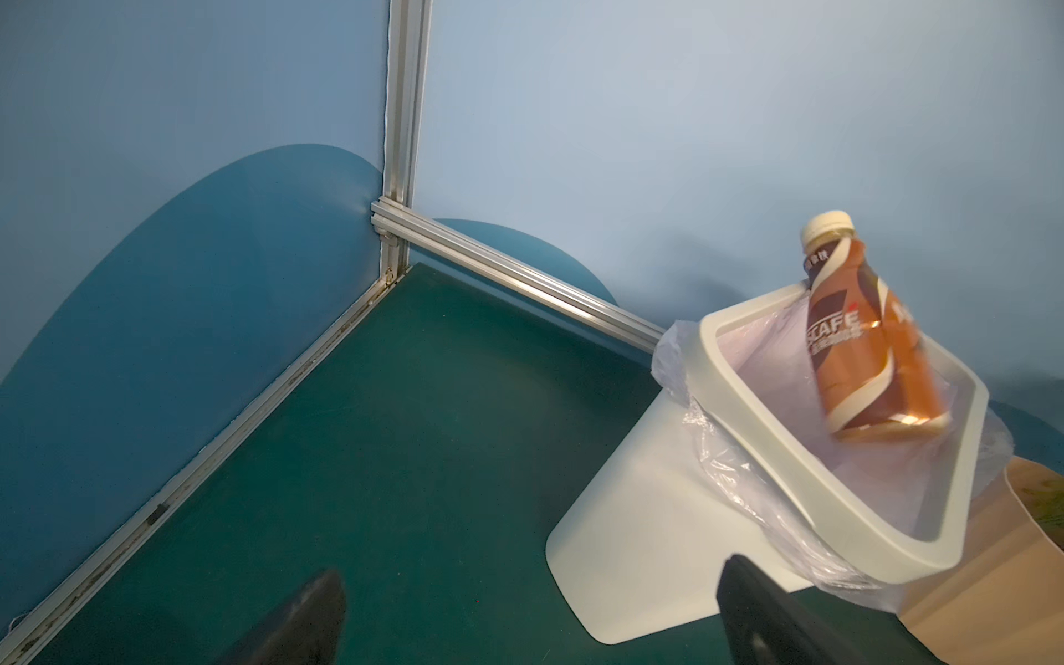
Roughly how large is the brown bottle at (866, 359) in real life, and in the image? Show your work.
Physical span ≈ 15.3 cm
Edge pixels: (815, 217), (895, 439)
Apparent span = √((895 - 815)² + (439 - 217)²) = 236 px
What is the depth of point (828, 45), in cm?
34.1
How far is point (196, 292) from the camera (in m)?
0.30
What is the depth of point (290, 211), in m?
0.36
